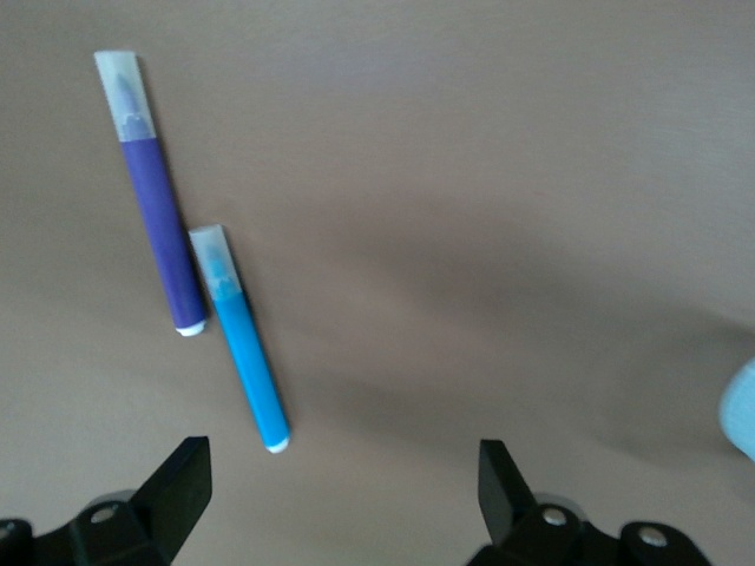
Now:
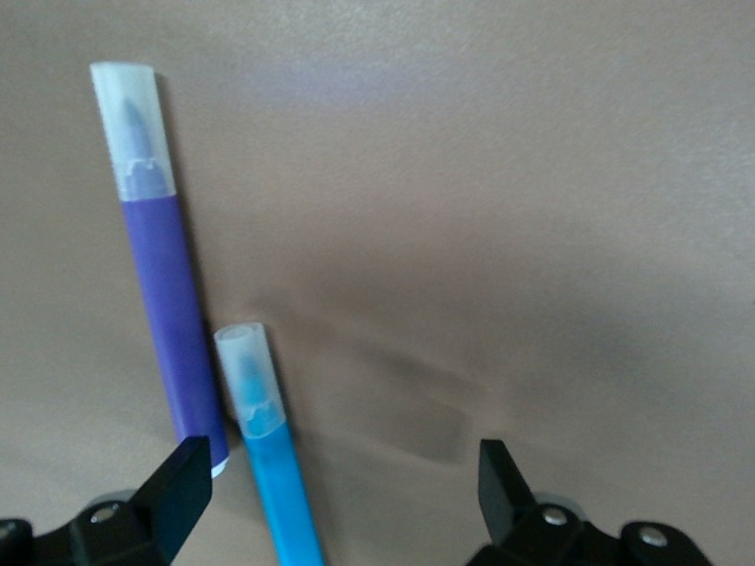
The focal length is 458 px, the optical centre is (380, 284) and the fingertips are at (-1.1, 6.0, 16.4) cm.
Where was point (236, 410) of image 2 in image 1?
[206, 282]
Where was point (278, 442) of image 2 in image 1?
[238, 306]
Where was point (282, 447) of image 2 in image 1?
[241, 310]
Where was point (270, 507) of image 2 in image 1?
[237, 355]
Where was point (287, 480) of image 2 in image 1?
[246, 336]
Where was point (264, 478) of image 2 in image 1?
[229, 330]
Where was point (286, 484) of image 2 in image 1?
[246, 339]
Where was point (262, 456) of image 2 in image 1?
[226, 314]
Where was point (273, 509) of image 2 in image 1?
[239, 358]
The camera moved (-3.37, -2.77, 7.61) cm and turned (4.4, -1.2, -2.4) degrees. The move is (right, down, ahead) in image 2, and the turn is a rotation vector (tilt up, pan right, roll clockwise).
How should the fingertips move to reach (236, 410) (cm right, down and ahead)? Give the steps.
Match in image 1: (206, 282)
Lens distortion: small
Corrected for the turn = (206, 282) rotated by (-4.4, 1.2, 2.4) degrees = (216, 310)
Shift in y = 310 - 410 = -100 px
Pixels from centre = 310 - 284 = 26 px
Depth = (focal length * move down - pixels from centre * move ahead) / shift = (458 * (-2.77) - 26 * 7.61) / (-100) = (-1268.66 - 197.86) / (-100) = -1466.52 / (-100) = 14.7 cm
Right of the camera = (x - centre x) * depth / focal length = (236 - 380) * 14.7 / 458 = -4.6 cm
Down from the camera = (y - centre y) * depth / focal length = (410 - 284) * 14.7 / 458 = 4.0 cm
From the fingertips = (right, down, depth) - fingertips = (-4.6, 4.0, 14.7) - (-1.1, 6.0, 16.4) = (-3.5, -2.0, -1.7) cm
If I closed now, would that point be between the fingertips? no
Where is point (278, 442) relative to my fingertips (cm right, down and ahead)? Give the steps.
Match in image 1: (238, 306)
Lens distortion: small
Corrected for the turn = (238, 306) rotated by (-4.4, 1.2, 2.4) degrees = (246, 335)
Shift in y = 335 - 442 = -107 px
Pixels from centre = 335 - 284 = 51 px
Depth = (focal length * move down - pixels from centre * move ahead) / shift = (458 * (-2.77) - 51 * 7.61) / (-107) = (-1268.66 - 388.11) / (-107) = -1656.77 / (-107) = 15.5 cm
Right of the camera = (x - centre x) * depth / focal length = (278 - 380) * 15.5 / 458 = -3.5 cm
Down from the camera = (y - centre y) * depth / focal length = (442 - 284) * 15.5 / 458 = 5.3 cm
From the fingertips = (right, down, depth) - fingertips = (-3.5, 5.3, 15.5) - (-1.1, 6.0, 16.4) = (-2.4, -0.7, -0.9) cm
If I closed now, would that point be between the fingertips? maybe
